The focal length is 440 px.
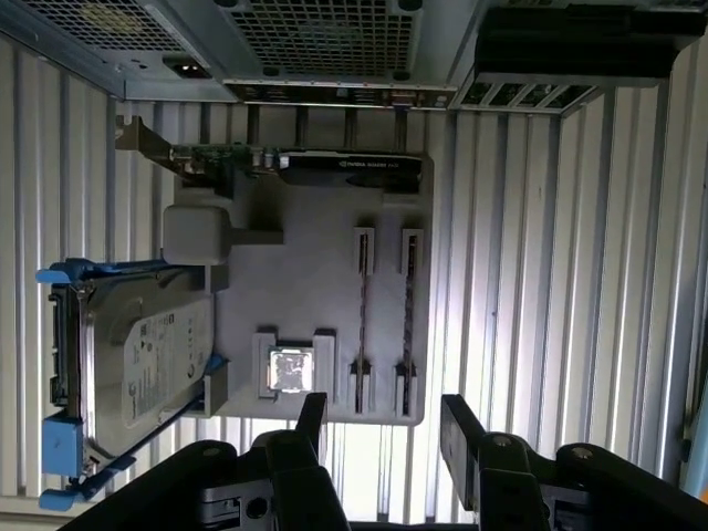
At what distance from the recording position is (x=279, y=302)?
1.140 ft

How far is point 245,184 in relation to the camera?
0.343m

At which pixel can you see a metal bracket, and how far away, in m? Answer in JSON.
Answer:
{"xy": [133, 137], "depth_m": 0.227}

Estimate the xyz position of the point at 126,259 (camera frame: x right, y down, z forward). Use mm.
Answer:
(-190, -9, 361)

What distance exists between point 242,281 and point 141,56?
6.78 inches

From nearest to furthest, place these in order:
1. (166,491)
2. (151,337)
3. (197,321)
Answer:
(166,491) < (151,337) < (197,321)

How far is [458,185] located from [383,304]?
110 mm

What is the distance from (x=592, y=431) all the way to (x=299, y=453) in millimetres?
338

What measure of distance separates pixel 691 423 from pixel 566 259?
165mm

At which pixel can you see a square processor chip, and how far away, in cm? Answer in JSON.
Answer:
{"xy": [291, 366], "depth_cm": 34.0}

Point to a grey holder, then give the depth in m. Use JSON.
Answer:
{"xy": [298, 277], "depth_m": 0.345}

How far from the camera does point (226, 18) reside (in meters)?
0.209

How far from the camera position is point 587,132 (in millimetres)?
334

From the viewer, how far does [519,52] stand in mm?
199

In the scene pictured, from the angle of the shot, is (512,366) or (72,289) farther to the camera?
(512,366)

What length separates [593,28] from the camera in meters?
0.185

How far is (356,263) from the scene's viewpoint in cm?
33.7

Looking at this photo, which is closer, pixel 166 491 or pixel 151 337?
pixel 166 491

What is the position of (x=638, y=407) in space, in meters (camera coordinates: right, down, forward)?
(0.229, 0.111, 0.349)

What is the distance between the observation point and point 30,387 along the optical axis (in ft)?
1.223
